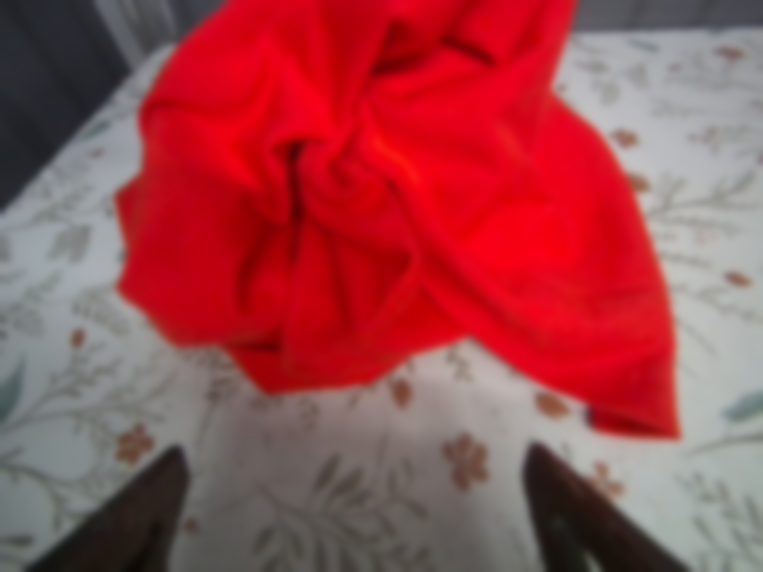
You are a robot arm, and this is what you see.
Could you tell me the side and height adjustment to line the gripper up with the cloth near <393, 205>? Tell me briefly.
The move is 0.5 inches to the right and 2.2 inches up.
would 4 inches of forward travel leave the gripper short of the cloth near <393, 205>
No.
